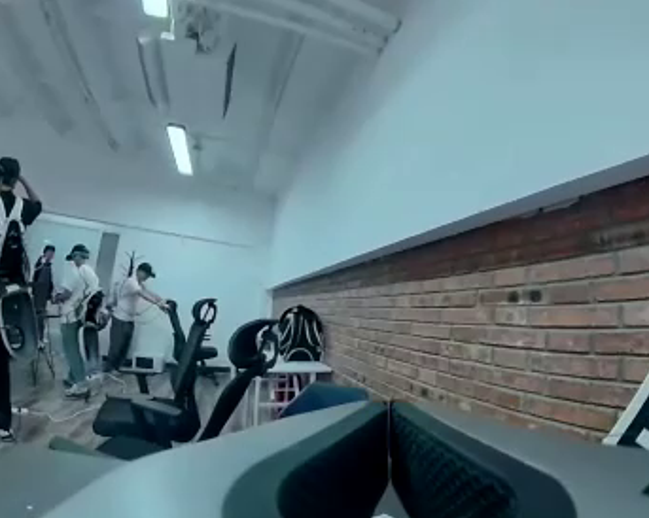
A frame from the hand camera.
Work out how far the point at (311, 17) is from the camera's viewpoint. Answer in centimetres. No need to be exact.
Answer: 151 cm, roughly.
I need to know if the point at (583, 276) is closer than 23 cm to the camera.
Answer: no
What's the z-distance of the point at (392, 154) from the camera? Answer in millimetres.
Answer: The depth is 1312 mm.
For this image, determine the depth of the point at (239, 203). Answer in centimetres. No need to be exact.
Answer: Depth: 521 cm.
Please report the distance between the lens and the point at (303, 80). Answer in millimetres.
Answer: Estimated at 2549 mm.
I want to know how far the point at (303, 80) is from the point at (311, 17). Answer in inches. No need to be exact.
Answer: My estimate is 42 in.
